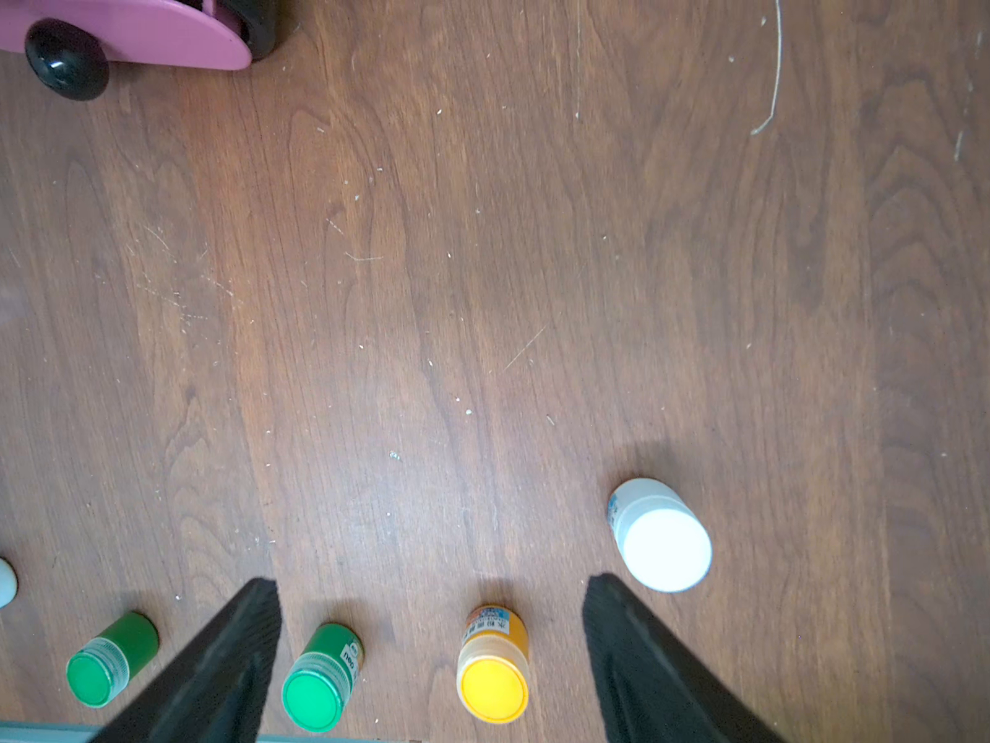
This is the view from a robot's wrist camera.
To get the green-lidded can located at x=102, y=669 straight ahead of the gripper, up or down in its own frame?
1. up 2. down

2

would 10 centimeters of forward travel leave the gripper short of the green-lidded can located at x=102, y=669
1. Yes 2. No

2

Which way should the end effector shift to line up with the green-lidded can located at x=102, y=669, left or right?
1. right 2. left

2

